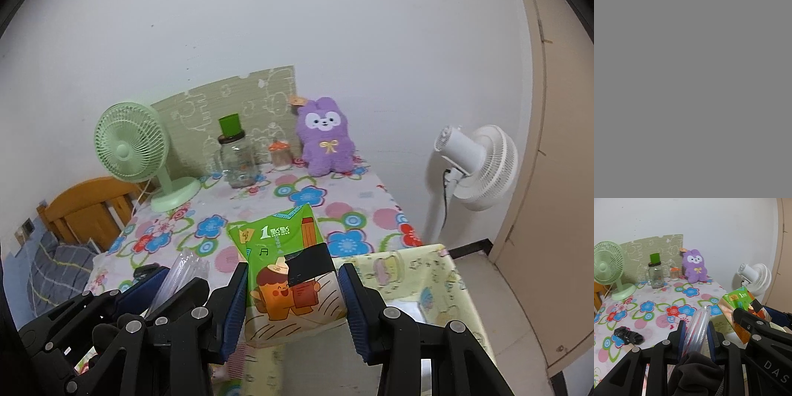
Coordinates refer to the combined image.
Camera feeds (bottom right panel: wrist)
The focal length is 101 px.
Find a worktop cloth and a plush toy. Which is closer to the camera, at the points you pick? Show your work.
Worktop cloth: pixel (661, 301), depth ≈ 44.4 cm
Plush toy: pixel (694, 266), depth ≈ 56.8 cm
Compare the depths: 44.4 < 56.8
Closer: worktop cloth
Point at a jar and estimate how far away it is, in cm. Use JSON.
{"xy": [657, 276], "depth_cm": 50.4}
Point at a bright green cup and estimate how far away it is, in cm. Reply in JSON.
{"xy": [655, 258], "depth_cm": 46.0}
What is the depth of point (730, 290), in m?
0.943
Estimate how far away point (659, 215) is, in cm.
43.3
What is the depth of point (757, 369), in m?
0.045
